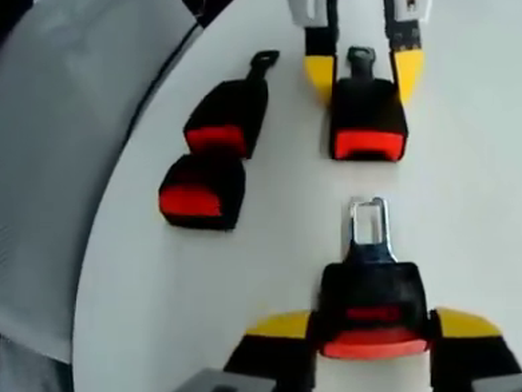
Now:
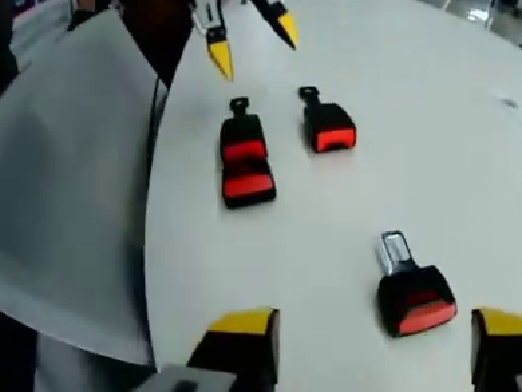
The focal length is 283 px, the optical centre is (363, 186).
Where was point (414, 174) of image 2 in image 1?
[483, 237]
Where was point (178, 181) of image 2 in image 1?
[149, 160]
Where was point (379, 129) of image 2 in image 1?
[454, 136]
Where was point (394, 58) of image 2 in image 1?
[501, 35]
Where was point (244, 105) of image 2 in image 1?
[269, 62]
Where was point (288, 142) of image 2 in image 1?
[301, 130]
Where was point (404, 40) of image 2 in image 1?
[518, 19]
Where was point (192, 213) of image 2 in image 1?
[142, 213]
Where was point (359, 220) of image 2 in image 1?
hidden
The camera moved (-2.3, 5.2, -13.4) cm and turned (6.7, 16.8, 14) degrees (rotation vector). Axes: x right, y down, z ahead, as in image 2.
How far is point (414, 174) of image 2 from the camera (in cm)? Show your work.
Match in image 1: (483, 237)
Lens distortion: too large to triangulate
Depth ≈ 31.3 cm
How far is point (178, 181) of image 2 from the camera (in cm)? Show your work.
Match in image 1: (149, 160)
Lens distortion: too large to triangulate
Depth ≈ 25.9 cm
